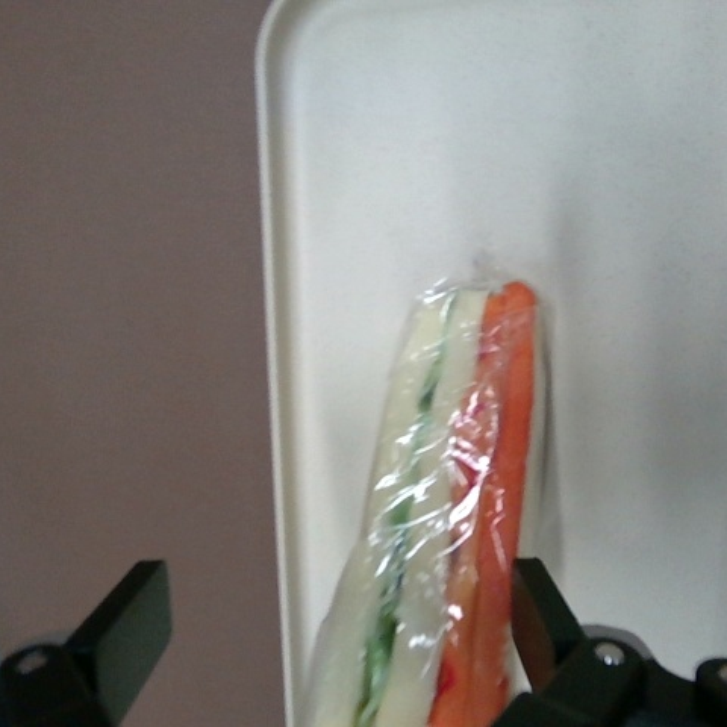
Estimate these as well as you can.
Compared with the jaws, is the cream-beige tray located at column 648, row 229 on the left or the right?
Easy: right.

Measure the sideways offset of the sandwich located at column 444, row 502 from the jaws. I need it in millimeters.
From here, 27 millimeters right.

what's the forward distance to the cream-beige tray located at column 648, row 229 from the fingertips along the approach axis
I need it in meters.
0.054 meters ahead.

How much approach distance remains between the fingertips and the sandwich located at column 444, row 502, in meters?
0.014 meters in the pointing direction.

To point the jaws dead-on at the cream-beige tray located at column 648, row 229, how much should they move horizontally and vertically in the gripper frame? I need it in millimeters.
Move the gripper 99 millimeters right and 93 millimeters up.

